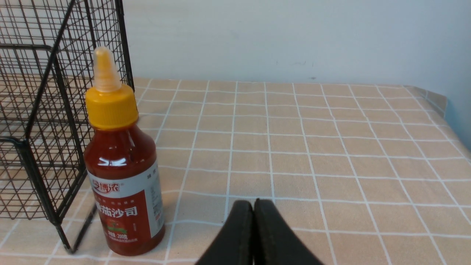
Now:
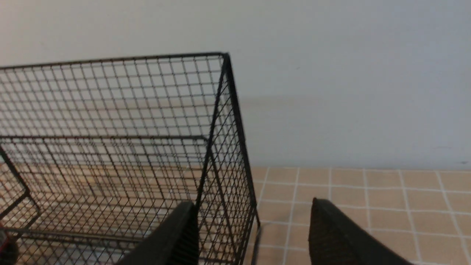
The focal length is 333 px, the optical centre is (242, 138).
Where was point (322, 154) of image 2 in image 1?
[201, 68]
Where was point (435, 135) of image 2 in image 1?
[291, 52]
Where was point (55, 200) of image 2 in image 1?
out of view
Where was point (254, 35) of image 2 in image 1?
out of view
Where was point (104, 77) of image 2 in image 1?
out of view
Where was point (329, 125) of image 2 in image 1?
[206, 38]
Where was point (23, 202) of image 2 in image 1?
out of view
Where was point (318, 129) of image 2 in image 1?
[198, 42]
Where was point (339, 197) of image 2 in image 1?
[212, 98]
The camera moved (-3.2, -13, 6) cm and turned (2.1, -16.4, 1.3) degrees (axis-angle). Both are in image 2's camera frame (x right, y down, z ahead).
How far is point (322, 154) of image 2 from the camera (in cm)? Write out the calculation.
Match in image 1: (201, 68)
Lens distortion: small
Without the rotation = (201, 68) rotated by (-2.1, 16.4, -1.3) degrees = (296, 80)
Shift in y = 80 - 154 = -74 px
Pixels from centre = 80 - 138 = -58 px
Depth = (focal length × move down - pixels from centre × move ahead) / shift = (333 × (-13) - (-58) × 6) / (-74) = (-4329 - (-348)) / (-74) = -3981 / (-74) = 53.8 cm
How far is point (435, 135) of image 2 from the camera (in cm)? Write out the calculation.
Match in image 1: (291, 52)
Lens distortion: small
Without the rotation = (291, 52) rotated by (-2.1, 16.4, -1.3) degrees = (393, 56)
Shift in y = 56 - 135 = -79 px
Pixels from centre = 56 - 138 = -82 px
Depth = (focal length × move down - pixels from centre × move ahead) / shift = (333 × (-13) - (-82) × 6) / (-79) = (-4329 - (-492)) / (-79) = -3837 / (-79) = 48.6 cm
